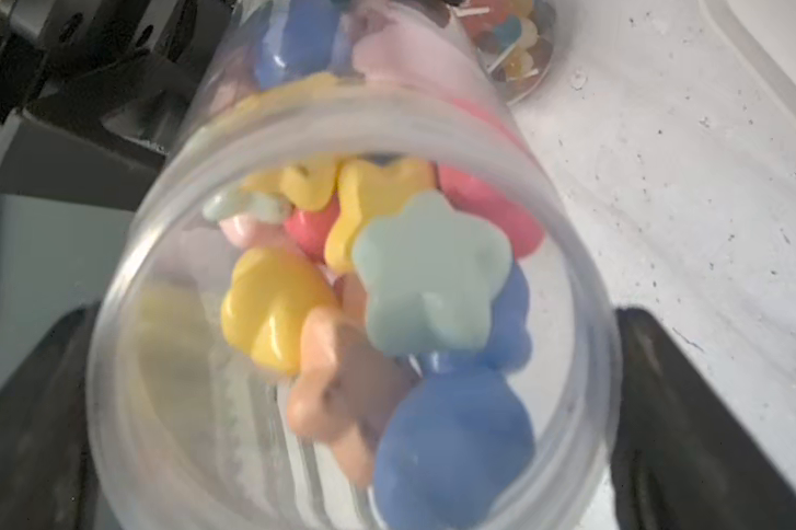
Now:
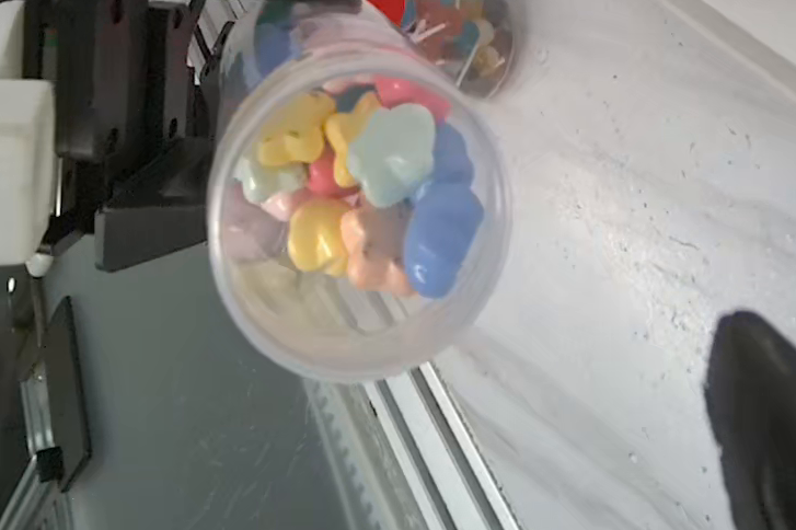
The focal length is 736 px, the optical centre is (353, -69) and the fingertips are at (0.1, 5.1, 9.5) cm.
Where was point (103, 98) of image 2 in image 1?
out of view
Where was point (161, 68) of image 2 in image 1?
out of view
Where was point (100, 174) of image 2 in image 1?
[36, 61]
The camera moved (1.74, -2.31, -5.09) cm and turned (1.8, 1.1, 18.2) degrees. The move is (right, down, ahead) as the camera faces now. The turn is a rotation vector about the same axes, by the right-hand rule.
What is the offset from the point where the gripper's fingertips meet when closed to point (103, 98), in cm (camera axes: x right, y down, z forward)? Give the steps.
Same point in image 1: out of view, so can't triangulate
Depth ≈ 22.9 cm
Right of the camera ≈ -7.8 cm
Down from the camera ≈ 4.8 cm
Offset = (right, down, depth) - fingertips = (-7.8, 4.8, 22.9) - (0.1, 5.1, 9.5) = (-7.9, -0.3, 13.4) cm
Would closing now pinch that exact spot? no
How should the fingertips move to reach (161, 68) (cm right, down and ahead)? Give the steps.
Same point in image 1: out of view, so can't triangulate
Depth ≈ 26.2 cm
Right of the camera ≈ -6.8 cm
Down from the camera ≈ 4.5 cm
Offset = (right, down, depth) - fingertips = (-6.8, 4.5, 26.2) - (0.1, 5.1, 9.5) = (-6.9, -0.6, 16.7) cm
Would closing now pinch that exact spot? no
